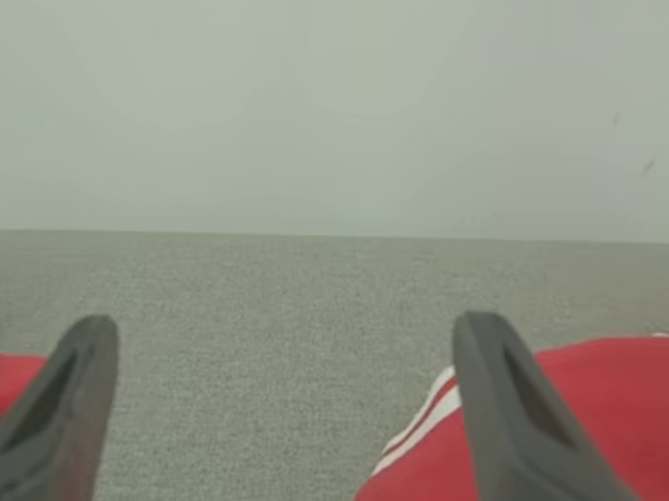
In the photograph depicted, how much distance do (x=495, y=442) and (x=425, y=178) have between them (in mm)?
554

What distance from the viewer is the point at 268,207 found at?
2.101 ft

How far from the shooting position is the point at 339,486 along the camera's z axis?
274 millimetres

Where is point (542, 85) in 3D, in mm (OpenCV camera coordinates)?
(150, -118, 618)

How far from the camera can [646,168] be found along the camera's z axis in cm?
64.3

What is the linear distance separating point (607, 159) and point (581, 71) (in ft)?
0.231

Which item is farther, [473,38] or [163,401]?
[473,38]

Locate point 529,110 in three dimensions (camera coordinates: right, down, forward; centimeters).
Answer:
(14.2, -10.1, 62.3)

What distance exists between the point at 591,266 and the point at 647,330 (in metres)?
0.080

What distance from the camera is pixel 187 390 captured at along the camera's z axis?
319 mm

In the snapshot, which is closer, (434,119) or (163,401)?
(163,401)

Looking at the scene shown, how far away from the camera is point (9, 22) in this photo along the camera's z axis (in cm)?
58.4

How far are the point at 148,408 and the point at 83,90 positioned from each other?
36.3 centimetres

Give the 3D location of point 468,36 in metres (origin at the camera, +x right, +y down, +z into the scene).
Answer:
(0.094, -0.150, 0.603)

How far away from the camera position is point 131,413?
0.306 metres

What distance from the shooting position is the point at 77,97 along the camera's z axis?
0.604 m

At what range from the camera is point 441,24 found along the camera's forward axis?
1.965 feet

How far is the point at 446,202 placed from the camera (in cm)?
64.6

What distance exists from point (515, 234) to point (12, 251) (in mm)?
383

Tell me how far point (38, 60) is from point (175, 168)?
12.5cm
